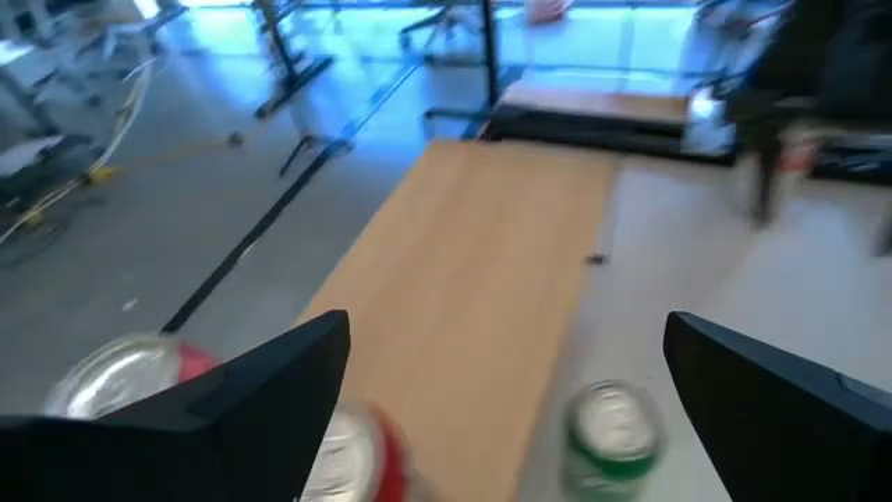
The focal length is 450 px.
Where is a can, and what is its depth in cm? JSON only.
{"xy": [611, 448], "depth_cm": 27.8}
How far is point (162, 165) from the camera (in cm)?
252.0
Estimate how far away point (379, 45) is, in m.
3.102
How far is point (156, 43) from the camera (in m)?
3.770
